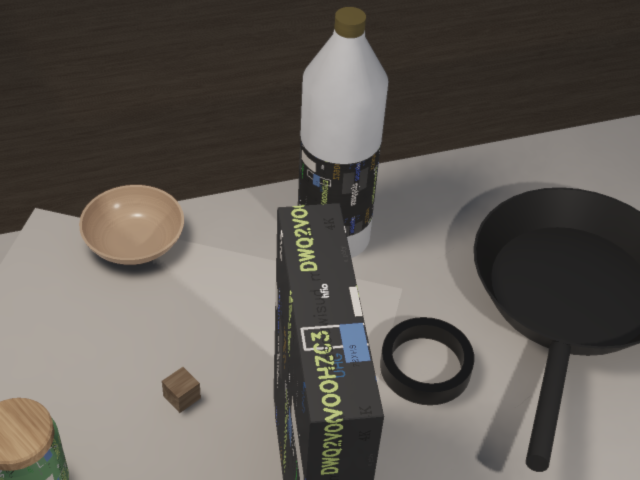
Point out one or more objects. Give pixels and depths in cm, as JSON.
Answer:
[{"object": "bowl", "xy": [131, 224], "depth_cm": 123.5}]

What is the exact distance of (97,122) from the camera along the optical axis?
2579mm

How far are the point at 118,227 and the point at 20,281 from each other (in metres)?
0.130

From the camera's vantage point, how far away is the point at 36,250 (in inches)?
47.49

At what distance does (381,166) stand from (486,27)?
1.713 metres

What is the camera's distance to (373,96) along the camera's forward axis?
41.39 inches

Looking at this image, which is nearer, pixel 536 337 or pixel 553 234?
pixel 536 337

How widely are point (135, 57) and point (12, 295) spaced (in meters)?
1.696

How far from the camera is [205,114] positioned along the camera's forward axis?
261.7 cm

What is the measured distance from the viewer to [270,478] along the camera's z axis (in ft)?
3.346

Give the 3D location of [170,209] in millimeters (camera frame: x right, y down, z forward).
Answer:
(-176, -36, 1229)

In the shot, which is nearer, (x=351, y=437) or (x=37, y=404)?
(x=351, y=437)

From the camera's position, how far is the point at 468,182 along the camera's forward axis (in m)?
1.316

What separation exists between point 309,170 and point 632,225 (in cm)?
39.9

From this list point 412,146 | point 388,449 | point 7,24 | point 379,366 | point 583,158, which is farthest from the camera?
point 7,24

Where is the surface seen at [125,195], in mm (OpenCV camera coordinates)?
(-231, -53, 1238)

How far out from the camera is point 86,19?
9.391 feet

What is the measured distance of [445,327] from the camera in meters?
1.126
